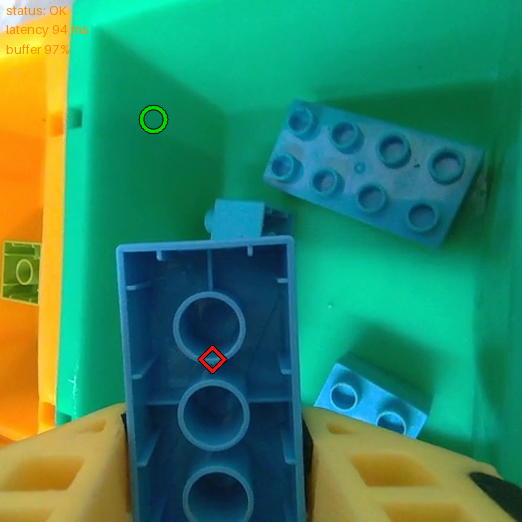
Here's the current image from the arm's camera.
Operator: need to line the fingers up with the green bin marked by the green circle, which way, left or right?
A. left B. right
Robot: A
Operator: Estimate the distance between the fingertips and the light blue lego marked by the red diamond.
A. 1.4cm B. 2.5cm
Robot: B
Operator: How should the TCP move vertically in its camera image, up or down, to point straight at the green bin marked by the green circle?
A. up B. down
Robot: A
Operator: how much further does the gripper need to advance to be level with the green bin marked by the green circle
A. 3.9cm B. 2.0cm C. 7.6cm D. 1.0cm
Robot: C
